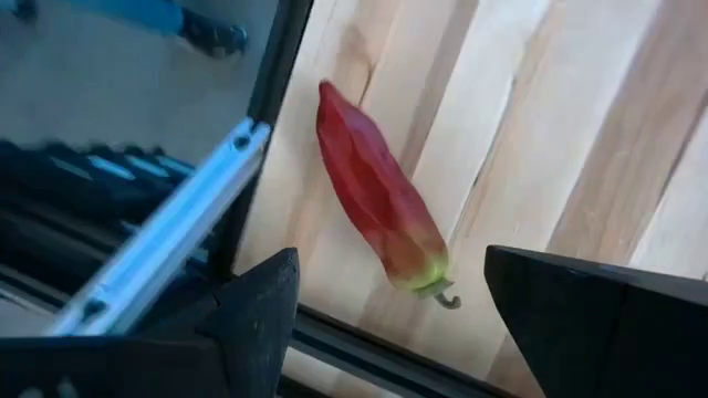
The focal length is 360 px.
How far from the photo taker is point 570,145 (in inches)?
8.04

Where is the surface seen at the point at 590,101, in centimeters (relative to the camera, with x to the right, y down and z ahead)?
(12.9, -5.6, 19.9)

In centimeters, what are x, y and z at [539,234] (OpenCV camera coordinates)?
(10.7, 2.0, 21.3)

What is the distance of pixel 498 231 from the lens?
0.713 ft

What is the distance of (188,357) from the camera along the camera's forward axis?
0.156ft

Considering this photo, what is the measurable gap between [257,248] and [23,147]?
0.689ft

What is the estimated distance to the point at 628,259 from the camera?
20.5 cm

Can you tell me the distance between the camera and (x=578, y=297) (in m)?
0.069

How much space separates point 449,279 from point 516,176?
7.5cm

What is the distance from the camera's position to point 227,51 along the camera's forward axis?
0.238 meters

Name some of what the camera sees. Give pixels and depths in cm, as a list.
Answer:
- black frame rail (277, 76): 23.0 cm

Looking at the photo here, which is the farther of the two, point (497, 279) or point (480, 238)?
point (480, 238)

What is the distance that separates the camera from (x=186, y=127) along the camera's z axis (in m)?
0.250

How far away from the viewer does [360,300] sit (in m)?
0.239

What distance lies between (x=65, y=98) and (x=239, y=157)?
0.166 metres

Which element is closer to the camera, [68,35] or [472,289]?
[472,289]

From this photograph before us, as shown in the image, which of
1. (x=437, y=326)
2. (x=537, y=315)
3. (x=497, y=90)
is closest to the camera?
(x=537, y=315)

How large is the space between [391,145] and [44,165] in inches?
10.65
